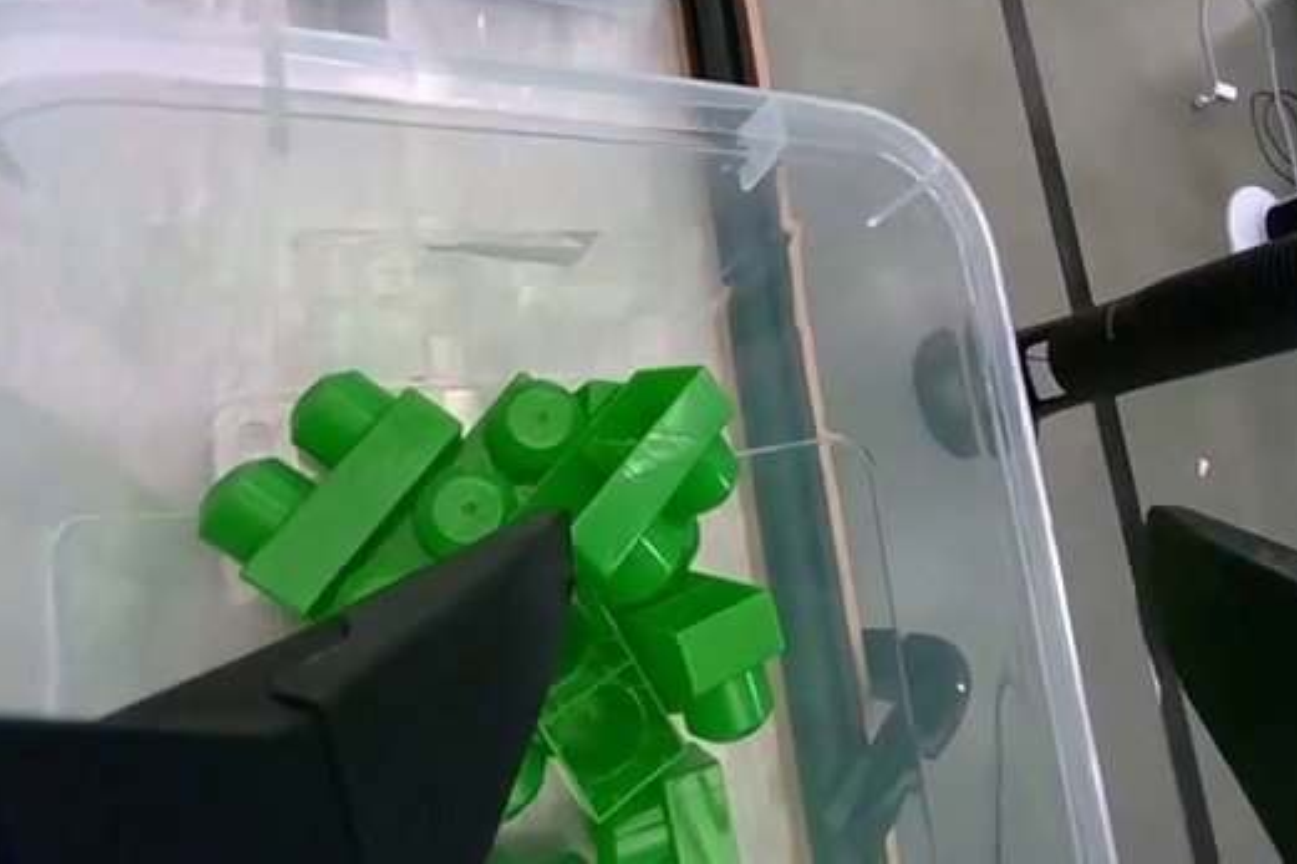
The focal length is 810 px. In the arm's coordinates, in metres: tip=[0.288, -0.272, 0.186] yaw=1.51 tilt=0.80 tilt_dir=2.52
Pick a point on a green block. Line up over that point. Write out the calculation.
Green block: pixel (608, 730)
Where the gripper would land: (525, 619)
Error right in the picture ≈ 0.016 m
Error up in the picture ≈ -0.032 m
Picture right, in the arm's axes = (cos(yaw), sin(yaw)) = (cos(1.51), sin(1.51)) = (0.061, 0.998)
Picture up, in the arm's axes = (-sin(yaw), cos(yaw)) = (-0.998, 0.061)
Move = error right · picture right + error up · picture up = 0.016 · (0.061, 0.998) + (-0.032) · (-0.998, 0.061) = (0.033, 0.014) m
Target = tip + move = (0.288, -0.272) + (0.033, 0.014) = (0.321, -0.258) m
Length of the move = √(0.033² + 0.014²) = 0.036 m
Lined up already (within 0.02 m)? 0.036 ≥ 0.02, so no
